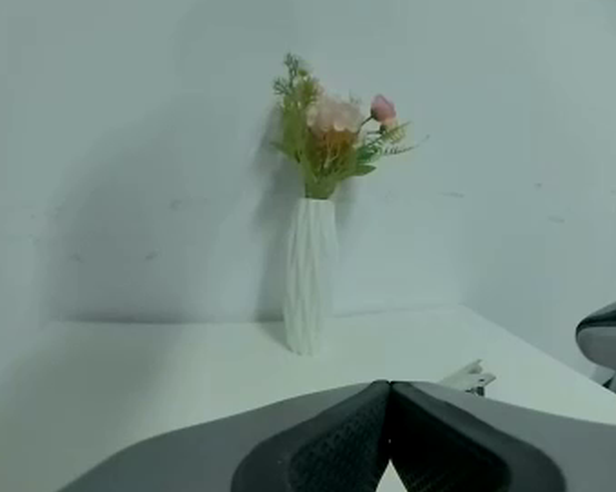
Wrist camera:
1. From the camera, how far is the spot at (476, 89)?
approximately 17.2 inches
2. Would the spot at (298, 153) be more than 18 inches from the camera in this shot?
no
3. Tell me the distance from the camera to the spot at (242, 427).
approximately 3.0 inches
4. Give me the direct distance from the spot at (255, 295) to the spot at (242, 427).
approximately 15.3 inches
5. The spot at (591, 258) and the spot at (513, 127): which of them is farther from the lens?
the spot at (591, 258)
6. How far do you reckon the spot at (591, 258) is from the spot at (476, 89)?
approximately 28.1 inches
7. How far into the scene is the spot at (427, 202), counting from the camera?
approximately 18.6 inches
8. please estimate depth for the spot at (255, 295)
approximately 18.0 inches
